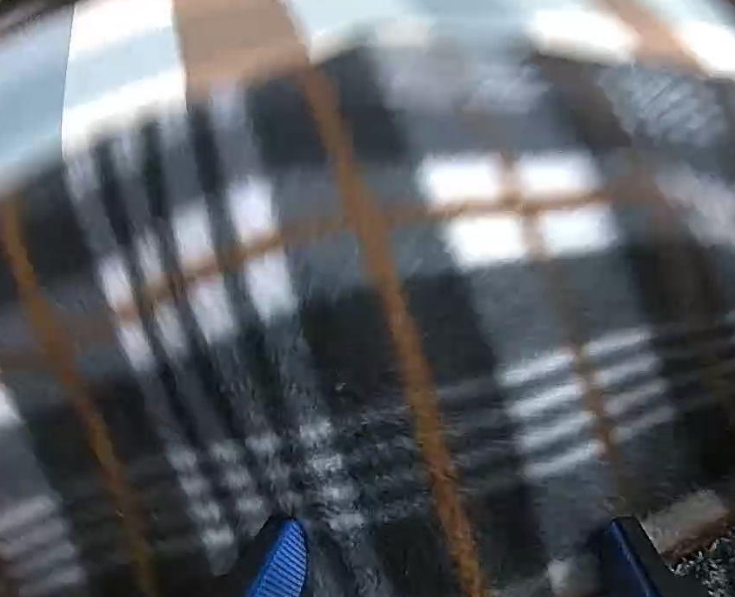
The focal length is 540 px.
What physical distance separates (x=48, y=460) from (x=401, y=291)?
0.085m

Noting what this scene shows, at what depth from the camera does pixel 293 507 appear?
104 mm

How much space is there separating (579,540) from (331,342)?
0.222 feet

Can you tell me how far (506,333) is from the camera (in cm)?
10.7

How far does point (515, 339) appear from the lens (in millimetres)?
107

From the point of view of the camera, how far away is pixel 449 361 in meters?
0.106

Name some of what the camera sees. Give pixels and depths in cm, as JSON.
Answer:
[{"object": "fluffy plaid cloth", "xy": [417, 287], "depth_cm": 10.7}]

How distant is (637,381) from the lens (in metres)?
0.109

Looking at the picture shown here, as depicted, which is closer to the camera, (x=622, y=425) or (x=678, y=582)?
(x=678, y=582)

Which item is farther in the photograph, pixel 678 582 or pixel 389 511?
pixel 389 511

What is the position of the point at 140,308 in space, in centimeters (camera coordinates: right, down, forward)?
(-4.9, 0.0, 10.9)

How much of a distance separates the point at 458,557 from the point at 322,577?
29 mm

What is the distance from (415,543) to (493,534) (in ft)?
0.054

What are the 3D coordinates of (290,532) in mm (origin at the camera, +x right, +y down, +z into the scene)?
(-16, 46, 100)

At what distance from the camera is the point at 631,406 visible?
10.7cm

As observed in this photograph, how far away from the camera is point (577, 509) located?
0.333 feet

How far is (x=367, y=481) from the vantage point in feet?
0.339
